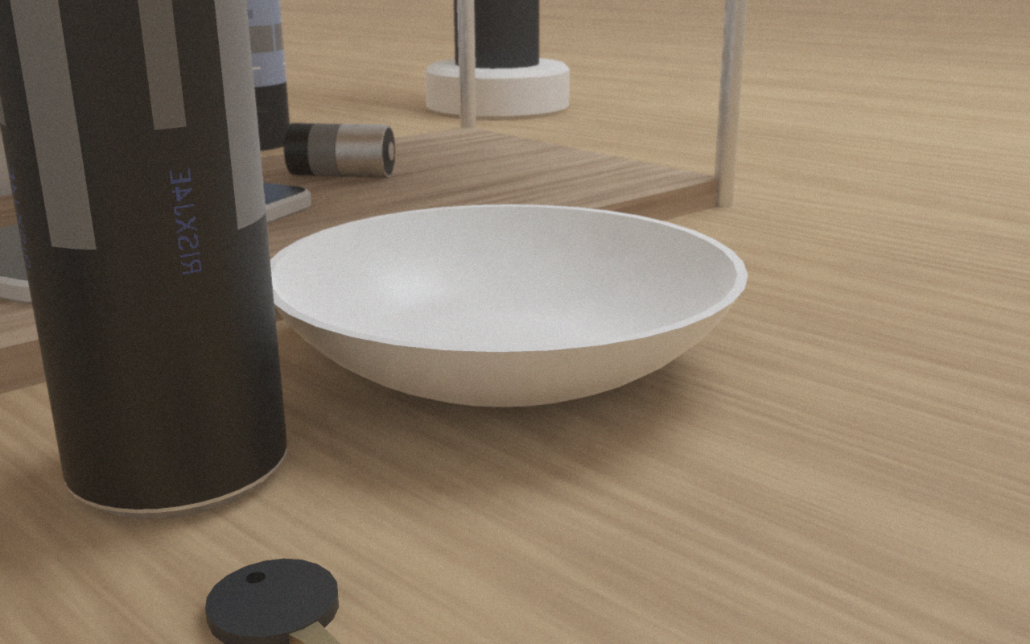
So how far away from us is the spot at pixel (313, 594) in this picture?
Close to 20.3 centimetres.
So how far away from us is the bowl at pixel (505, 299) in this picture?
Close to 36.1 centimetres.
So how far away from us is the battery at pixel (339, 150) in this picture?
Close to 49.7 centimetres.
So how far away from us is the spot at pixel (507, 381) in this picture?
Close to 25.4 centimetres.
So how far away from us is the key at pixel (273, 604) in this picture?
Close to 20.0 centimetres.
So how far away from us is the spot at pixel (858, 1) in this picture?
Close to 217.2 centimetres.
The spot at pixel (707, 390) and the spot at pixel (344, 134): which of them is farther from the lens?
The spot at pixel (344, 134) is farther.
